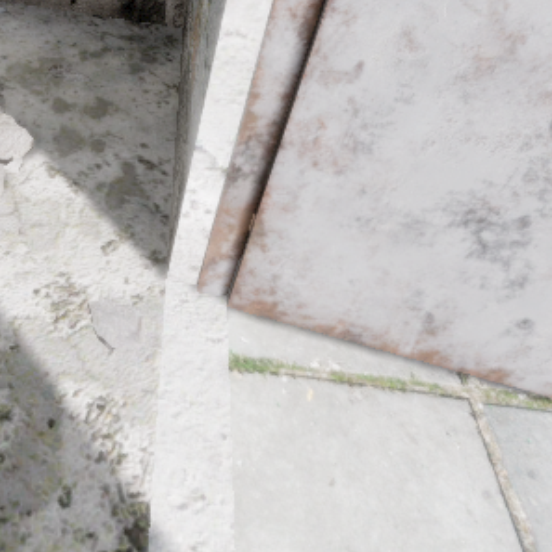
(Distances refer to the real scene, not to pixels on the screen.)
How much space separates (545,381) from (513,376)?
8 cm

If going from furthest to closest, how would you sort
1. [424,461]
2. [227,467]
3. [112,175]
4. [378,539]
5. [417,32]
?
[112,175]
[424,461]
[378,539]
[227,467]
[417,32]

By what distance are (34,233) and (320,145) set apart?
1.04 m

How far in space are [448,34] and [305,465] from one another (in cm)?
119

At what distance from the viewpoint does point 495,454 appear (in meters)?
2.03

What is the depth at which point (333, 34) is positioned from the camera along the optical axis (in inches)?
49.1

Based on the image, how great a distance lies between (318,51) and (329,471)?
1.15 meters

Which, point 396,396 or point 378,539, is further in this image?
point 396,396

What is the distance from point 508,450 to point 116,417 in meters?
1.17

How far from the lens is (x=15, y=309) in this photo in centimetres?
172

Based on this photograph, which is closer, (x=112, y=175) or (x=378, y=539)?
(x=378, y=539)

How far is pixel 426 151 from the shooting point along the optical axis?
1458mm

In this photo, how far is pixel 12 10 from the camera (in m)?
2.80

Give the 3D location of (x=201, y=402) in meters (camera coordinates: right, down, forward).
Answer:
(-0.22, 0.33, 1.72)

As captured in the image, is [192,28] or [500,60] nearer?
[500,60]

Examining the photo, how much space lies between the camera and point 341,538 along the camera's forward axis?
5.66 feet

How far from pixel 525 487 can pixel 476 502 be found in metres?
0.17

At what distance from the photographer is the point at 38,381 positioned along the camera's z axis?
161cm

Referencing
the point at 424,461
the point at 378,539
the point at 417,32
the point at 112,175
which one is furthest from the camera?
the point at 112,175

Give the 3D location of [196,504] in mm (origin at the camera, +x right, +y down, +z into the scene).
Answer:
(-209, 532, 1552)

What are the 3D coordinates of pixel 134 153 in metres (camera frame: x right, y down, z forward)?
(-0.57, -0.50, 2.31)

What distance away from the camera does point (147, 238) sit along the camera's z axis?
2037 mm

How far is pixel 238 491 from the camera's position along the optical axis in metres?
1.71
